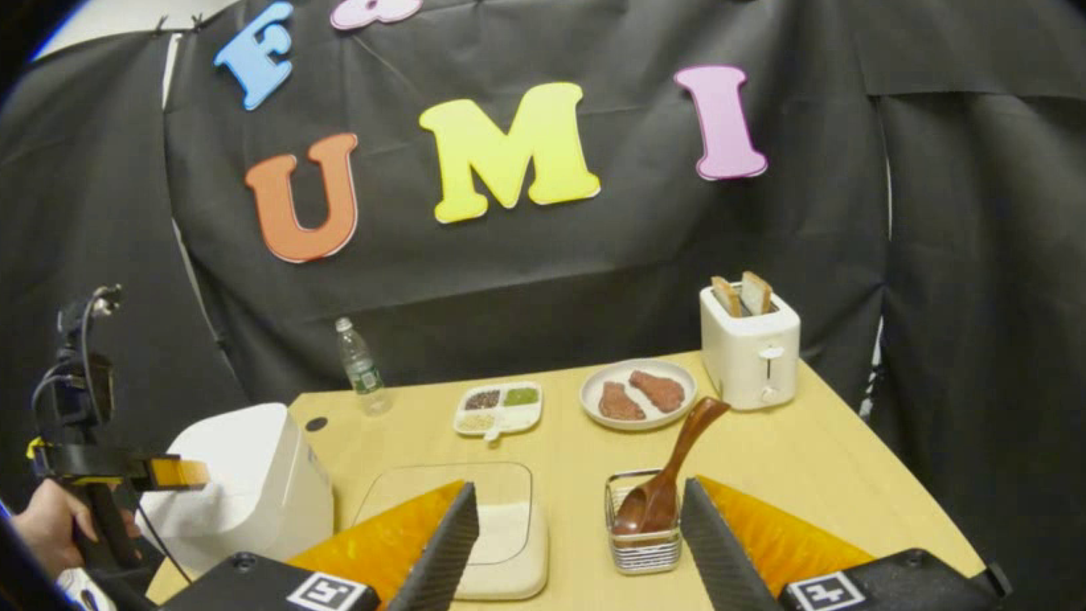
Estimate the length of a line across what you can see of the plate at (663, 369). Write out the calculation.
Physical size ~ 20.4 cm
Opposite edges: (581, 395), (696, 395)
Size in pixels = 696 - 581 = 115 px
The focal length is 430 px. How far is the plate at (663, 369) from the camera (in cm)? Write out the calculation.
Depth = focal length * physical size / size in pixels = 430 * 20.4 / 115 = 76.3 cm
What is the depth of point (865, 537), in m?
0.344
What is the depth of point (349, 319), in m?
0.894
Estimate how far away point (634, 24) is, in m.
0.739
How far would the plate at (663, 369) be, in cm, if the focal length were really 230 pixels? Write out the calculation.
Depth = focal length * physical size / size in pixels = 230 * 20.4 / 115 = 40.8 cm
